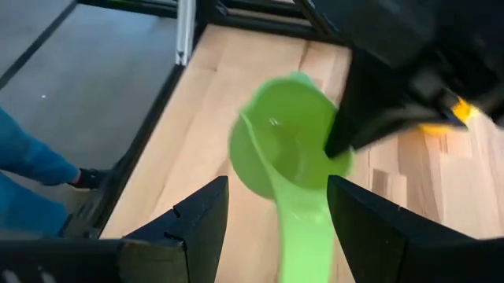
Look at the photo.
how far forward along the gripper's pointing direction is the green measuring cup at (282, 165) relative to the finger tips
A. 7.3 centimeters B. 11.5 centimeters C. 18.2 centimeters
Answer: A
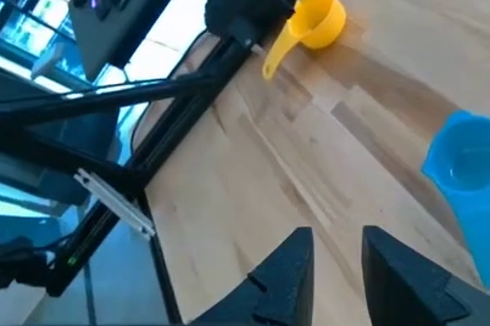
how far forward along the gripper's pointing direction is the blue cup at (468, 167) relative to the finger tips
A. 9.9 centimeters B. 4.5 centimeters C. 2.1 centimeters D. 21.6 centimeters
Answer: D
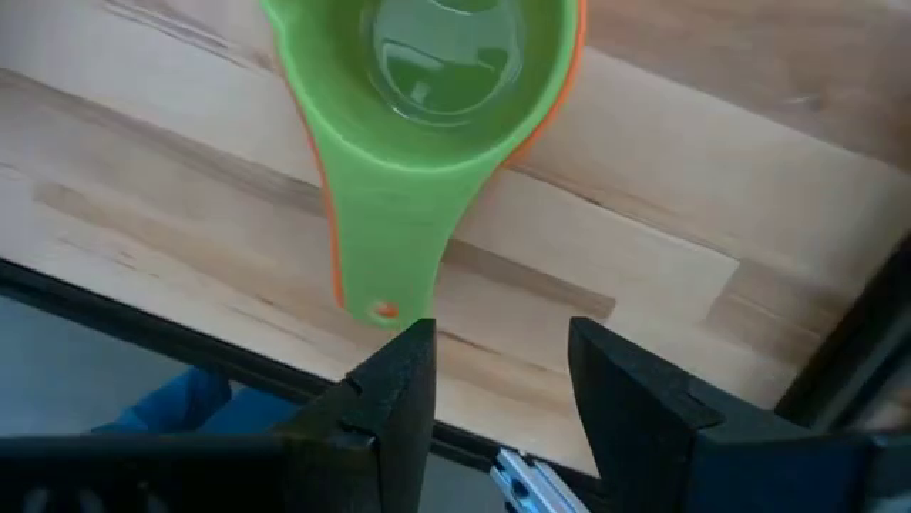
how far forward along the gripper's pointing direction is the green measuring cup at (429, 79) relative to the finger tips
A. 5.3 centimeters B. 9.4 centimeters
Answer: B
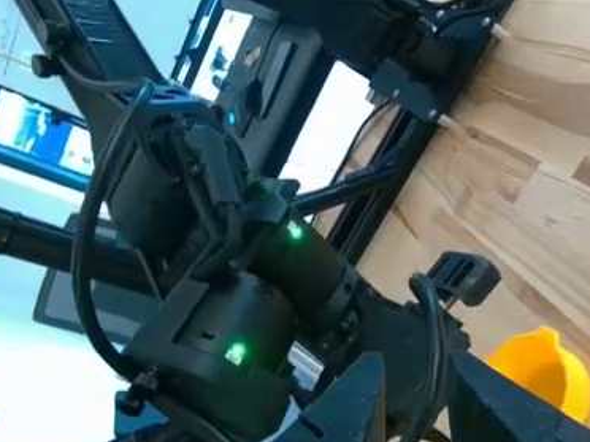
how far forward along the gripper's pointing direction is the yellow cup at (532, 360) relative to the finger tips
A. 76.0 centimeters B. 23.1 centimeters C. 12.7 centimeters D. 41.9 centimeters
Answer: B
